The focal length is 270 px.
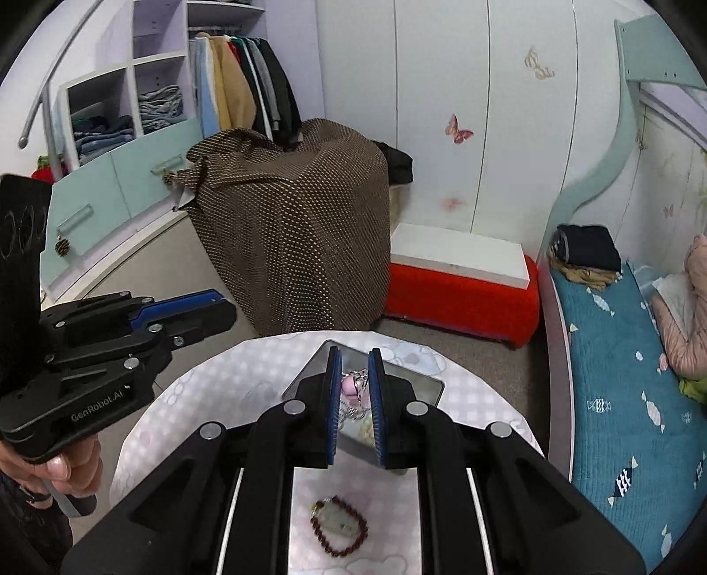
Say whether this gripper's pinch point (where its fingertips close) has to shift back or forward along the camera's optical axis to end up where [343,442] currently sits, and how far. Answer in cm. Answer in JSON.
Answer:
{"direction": "forward", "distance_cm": 11.9}

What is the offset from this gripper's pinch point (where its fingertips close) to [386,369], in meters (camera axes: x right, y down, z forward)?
(0.034, 0.049, 0.148)

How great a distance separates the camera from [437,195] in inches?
47.44

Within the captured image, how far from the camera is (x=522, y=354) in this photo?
43.63 inches

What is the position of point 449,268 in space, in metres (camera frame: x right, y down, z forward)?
(0.391, -0.079, 1.064)

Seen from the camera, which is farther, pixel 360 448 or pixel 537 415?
pixel 537 415

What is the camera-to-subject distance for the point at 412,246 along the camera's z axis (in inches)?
46.10

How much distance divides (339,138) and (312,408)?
93.0 cm

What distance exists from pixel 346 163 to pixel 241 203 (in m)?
0.318

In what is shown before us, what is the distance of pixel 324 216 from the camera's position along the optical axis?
68.9 centimetres

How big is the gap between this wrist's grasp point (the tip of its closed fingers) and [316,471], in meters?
0.209

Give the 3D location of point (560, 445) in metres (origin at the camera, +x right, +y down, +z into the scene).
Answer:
(0.566, 0.429, 0.488)

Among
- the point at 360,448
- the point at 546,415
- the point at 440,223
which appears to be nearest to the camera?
the point at 360,448

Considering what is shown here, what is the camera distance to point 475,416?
0.930 ft

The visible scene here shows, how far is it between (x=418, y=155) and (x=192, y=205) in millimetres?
960

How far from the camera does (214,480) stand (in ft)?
0.152

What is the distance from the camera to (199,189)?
730mm

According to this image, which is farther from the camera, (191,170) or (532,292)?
(532,292)

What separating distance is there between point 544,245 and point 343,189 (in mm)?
1019

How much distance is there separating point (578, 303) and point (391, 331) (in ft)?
2.813

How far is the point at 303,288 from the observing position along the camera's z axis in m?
0.722

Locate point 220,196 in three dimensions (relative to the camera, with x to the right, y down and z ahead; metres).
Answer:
(-0.386, -0.267, 0.698)

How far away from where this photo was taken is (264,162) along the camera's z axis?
715 mm

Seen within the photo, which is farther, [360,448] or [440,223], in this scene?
[440,223]

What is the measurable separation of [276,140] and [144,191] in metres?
0.616

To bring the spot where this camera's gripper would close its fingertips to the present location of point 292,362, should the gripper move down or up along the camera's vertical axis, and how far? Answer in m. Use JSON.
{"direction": "down", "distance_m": 0.069}

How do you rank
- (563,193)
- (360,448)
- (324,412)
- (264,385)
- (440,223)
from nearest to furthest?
(324,412) < (360,448) < (264,385) < (563,193) < (440,223)
